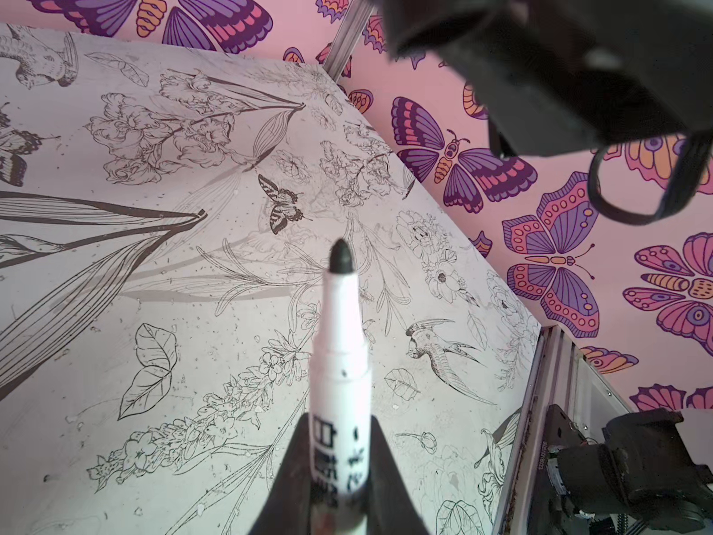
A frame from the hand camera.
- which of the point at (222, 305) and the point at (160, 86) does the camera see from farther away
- The point at (160, 86)
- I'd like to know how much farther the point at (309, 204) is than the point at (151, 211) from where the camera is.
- Approximately 135 mm
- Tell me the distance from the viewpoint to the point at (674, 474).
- Approximately 301 mm
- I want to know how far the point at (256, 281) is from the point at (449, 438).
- Approximately 272 mm
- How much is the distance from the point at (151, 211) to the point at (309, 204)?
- Approximately 194 mm
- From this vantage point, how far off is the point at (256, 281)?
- Approximately 310 mm
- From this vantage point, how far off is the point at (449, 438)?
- Approximately 352 mm
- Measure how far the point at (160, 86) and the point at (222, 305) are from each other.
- Approximately 301 mm
